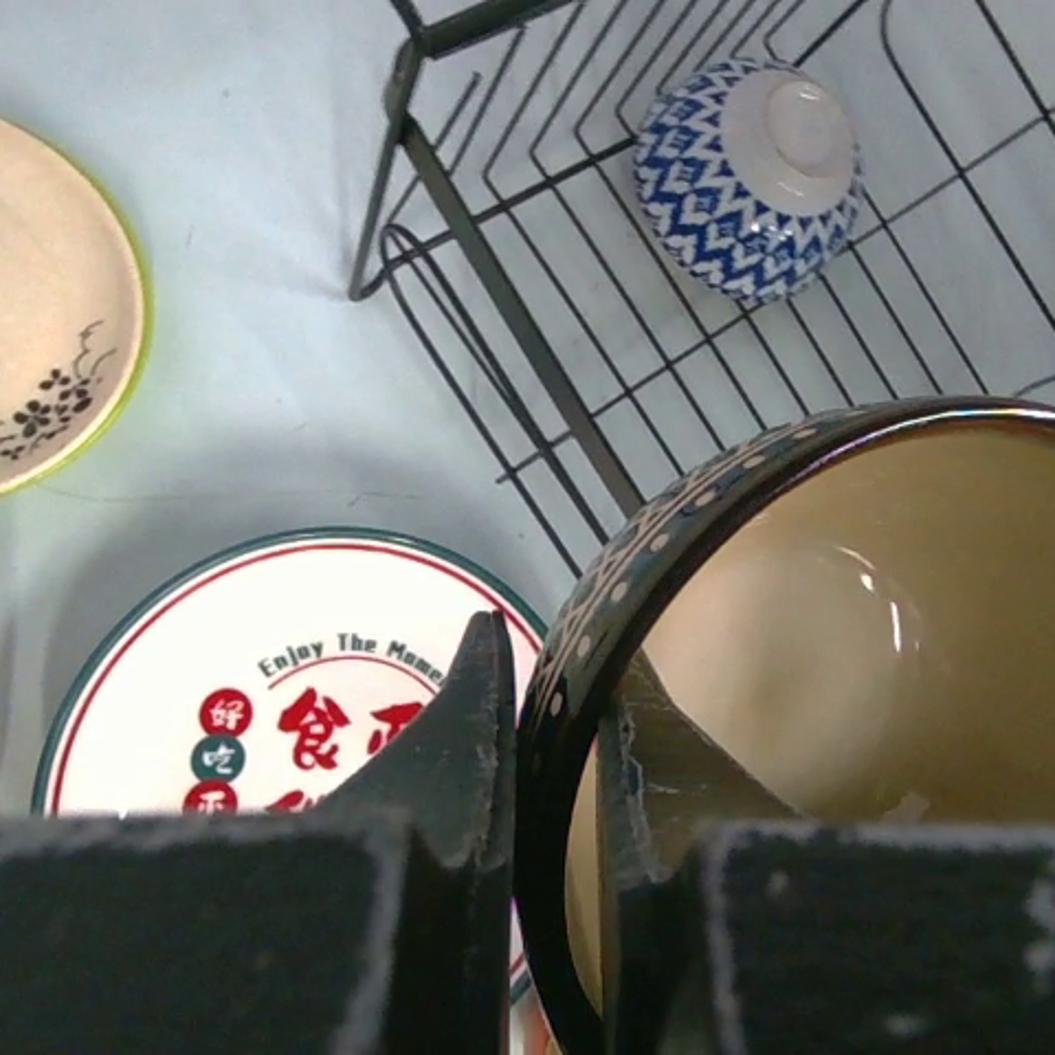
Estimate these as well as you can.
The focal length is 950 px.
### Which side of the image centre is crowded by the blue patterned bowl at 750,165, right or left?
Right.

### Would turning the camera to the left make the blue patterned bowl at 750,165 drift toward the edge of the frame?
Yes.

